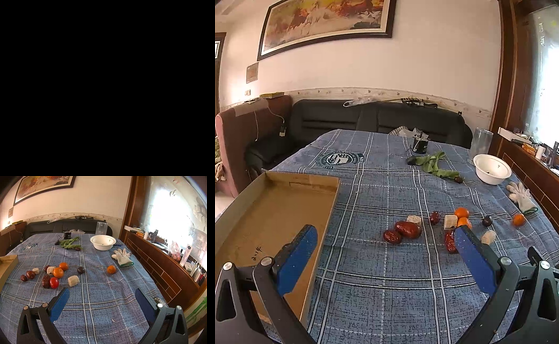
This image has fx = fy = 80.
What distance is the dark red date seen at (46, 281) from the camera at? 18 centimetres.
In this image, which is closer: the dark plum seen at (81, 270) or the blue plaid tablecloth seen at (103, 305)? The blue plaid tablecloth.
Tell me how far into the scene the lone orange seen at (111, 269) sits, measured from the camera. 28 centimetres.
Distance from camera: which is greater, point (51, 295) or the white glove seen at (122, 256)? The white glove seen at (122, 256).
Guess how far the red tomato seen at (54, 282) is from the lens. 18 centimetres.
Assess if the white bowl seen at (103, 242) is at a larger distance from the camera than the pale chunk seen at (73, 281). Yes.
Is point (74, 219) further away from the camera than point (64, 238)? Yes.
